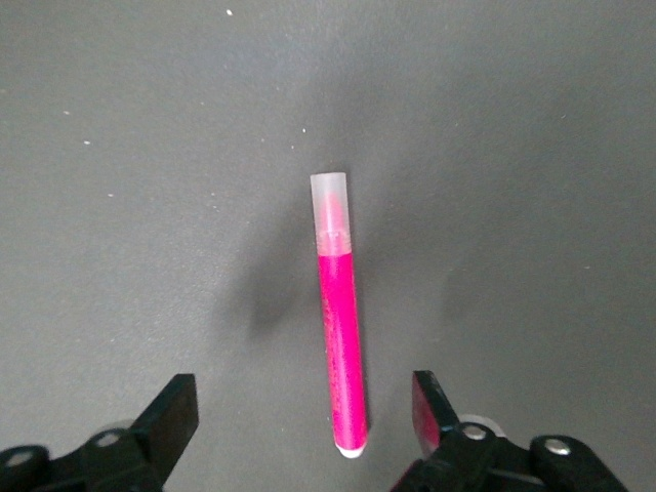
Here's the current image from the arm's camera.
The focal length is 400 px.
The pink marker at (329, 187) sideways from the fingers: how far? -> Right 0.4 inches.
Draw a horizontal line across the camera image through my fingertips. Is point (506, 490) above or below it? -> Below.
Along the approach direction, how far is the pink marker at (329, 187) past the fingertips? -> 0.8 inches.
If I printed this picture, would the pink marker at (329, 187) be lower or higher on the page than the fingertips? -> Higher.
